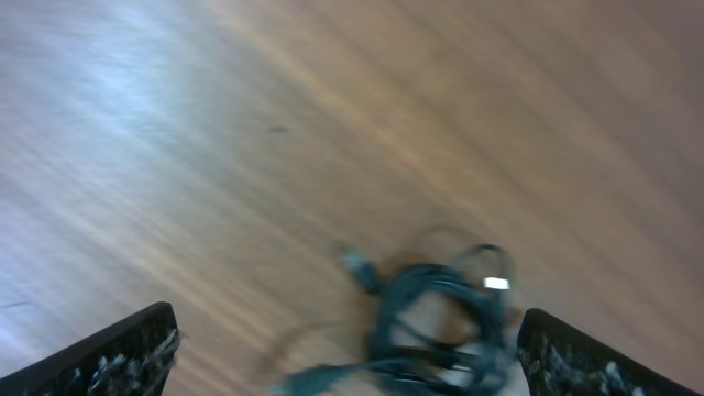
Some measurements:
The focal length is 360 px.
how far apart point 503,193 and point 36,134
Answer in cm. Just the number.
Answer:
30.5
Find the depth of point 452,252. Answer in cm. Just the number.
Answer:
25.9
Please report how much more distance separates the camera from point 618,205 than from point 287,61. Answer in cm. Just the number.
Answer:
6.9
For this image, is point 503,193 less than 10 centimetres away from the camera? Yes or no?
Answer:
no
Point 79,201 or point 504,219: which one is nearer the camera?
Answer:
point 79,201
